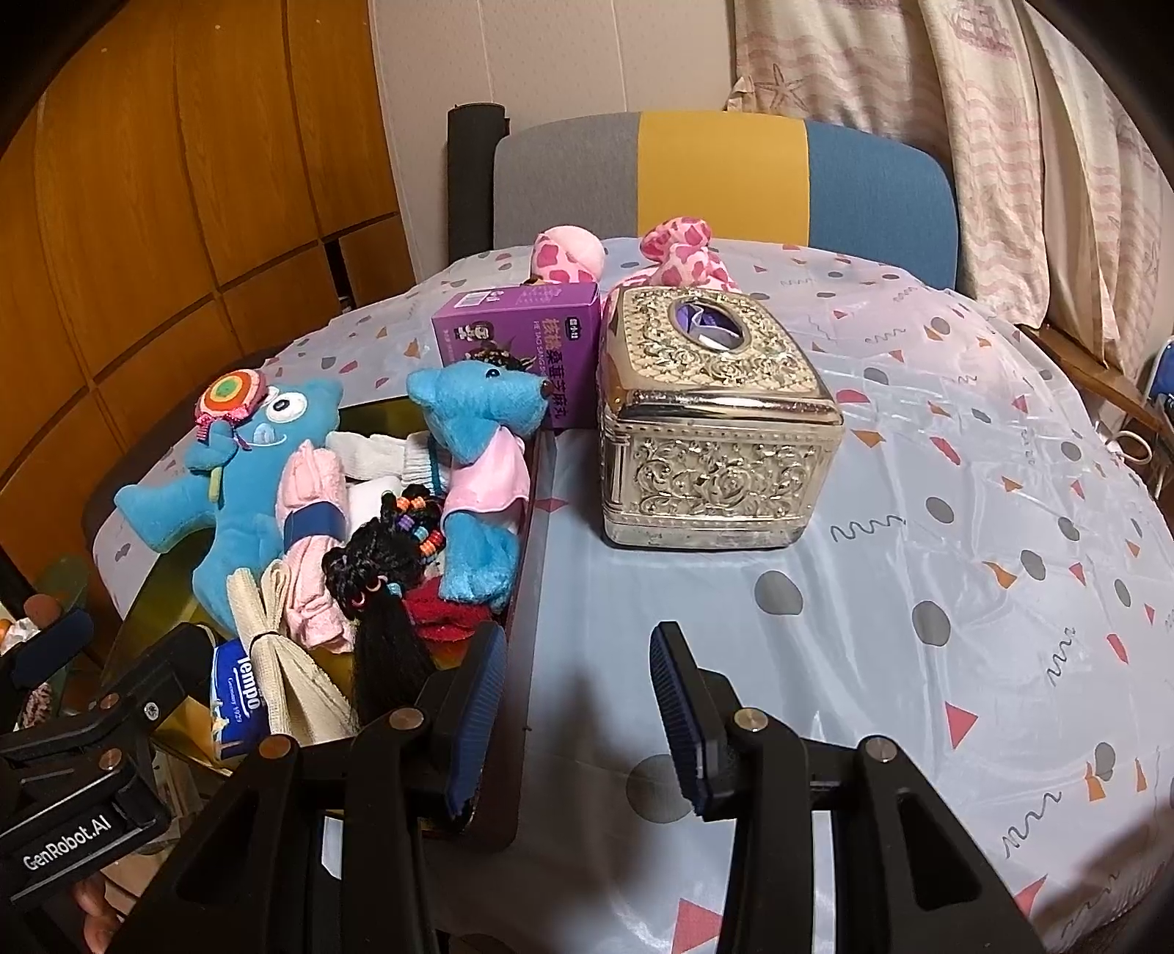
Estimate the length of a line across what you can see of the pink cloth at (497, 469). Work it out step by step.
True size ≈ 3.8 cm
Edge pixels: (451, 472), (527, 468)
Size in pixels = √((527 − 451)² + (472 − 468)²) = 76 px
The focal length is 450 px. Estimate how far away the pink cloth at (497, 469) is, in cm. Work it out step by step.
Depth = focal length × true size / size in pixels = 450 × 3.8 / 76 = 22.5 cm
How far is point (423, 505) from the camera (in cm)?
21.8
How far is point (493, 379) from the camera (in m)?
0.24
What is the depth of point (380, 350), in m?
0.53
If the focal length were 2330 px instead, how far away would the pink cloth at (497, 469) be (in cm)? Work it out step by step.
Depth = focal length × true size / size in pixels = 2330 × 3.8 / 76 = 116.5 cm
